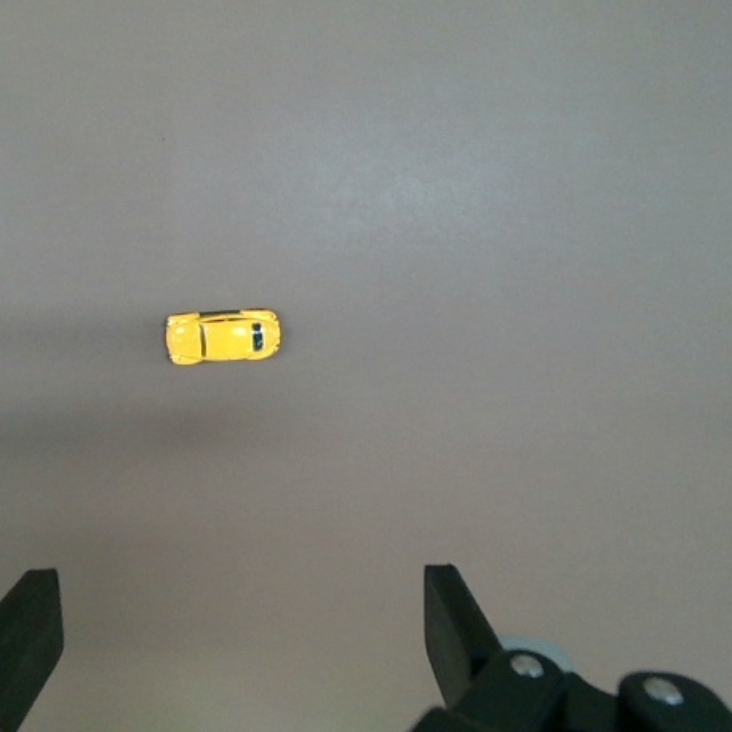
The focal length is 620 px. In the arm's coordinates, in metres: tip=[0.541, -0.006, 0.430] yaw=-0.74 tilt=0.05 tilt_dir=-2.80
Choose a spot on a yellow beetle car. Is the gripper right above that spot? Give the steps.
Yellow beetle car: at (202, 336)
Where the gripper would land: (279, 345)
Gap right in the picture ≈ -0.067 m
Gap up in the picture ≈ 0.012 m
Picture right, in the arm's axes = (cos(yaw), sin(yaw)) = (cos(-0.74), sin(-0.74)) = (0.738, -0.674)
Picture up, in the arm's axes = (-sin(yaw), cos(yaw)) = (0.674, 0.738)
Move = gap right × picture right + gap up × picture up = -0.067 × (0.738, -0.674) + 0.012 × (0.674, 0.738) = (-0.041, 0.054) m
Goal = tip + move = (0.541, -0.006) + (-0.041, 0.054) = (0.500, 0.048) m
Length of the move = √((-0.041)² + 0.054²) = 0.068 m
Lined up (within 0.02 m)? 0.068 ≥ 0.02, so no
